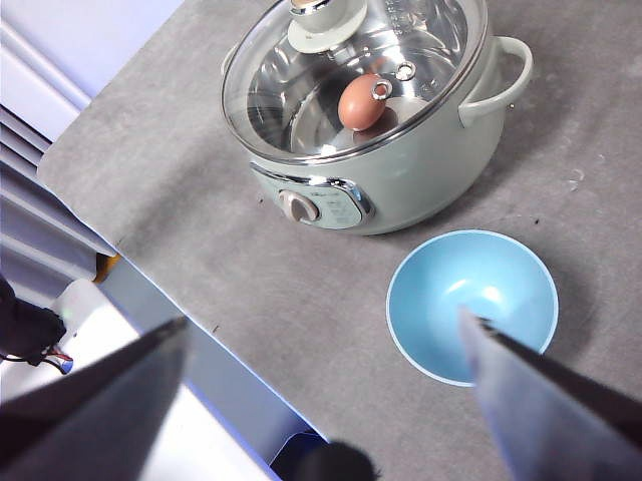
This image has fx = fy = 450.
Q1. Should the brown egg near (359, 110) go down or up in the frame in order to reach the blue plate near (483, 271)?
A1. down

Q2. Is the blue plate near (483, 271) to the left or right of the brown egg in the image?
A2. right

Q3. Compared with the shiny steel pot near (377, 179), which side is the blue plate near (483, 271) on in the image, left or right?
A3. right

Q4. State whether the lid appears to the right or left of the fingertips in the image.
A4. right

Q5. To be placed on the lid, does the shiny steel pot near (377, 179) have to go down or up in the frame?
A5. up

